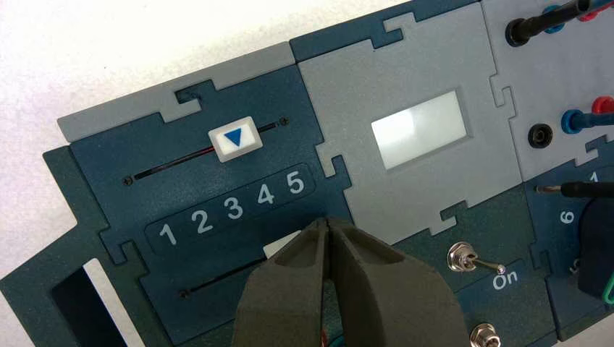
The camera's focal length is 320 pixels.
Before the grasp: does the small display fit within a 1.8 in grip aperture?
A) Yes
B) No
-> A
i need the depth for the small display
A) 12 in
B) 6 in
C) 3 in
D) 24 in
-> B
